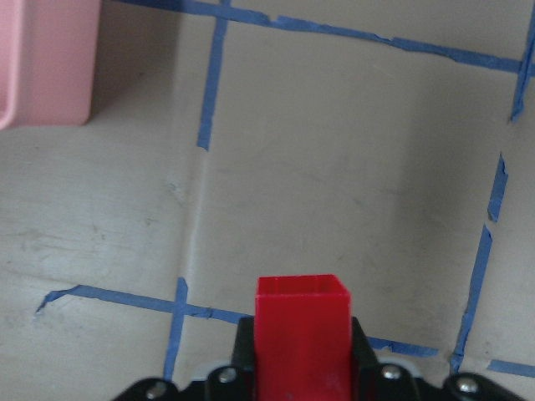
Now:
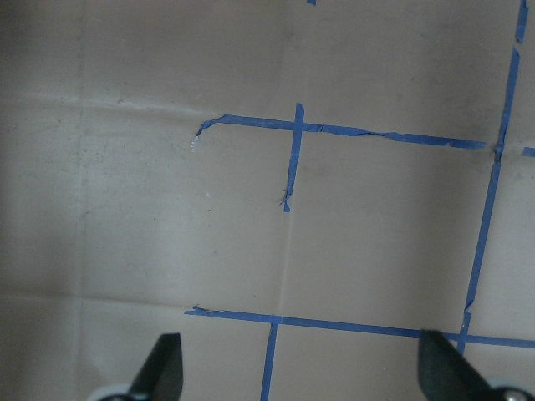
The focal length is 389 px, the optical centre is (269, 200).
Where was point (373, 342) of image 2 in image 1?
out of view
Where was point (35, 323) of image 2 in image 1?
out of view
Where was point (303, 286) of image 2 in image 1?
out of view
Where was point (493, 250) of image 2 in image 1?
out of view
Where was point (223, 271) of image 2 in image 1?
out of view
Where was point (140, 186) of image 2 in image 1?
[16, 362]
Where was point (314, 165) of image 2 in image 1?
hidden
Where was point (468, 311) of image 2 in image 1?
out of view
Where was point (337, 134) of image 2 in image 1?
hidden
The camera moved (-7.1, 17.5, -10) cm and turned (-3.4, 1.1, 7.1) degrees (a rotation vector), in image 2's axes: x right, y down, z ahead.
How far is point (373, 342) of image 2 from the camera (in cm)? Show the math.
Same point in image 1: out of view, so can't triangulate
Estimated depth ~ 49.5 cm
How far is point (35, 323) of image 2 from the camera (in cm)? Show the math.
Same point in image 1: out of view, so can't triangulate
Estimated depth ~ 49.2 cm
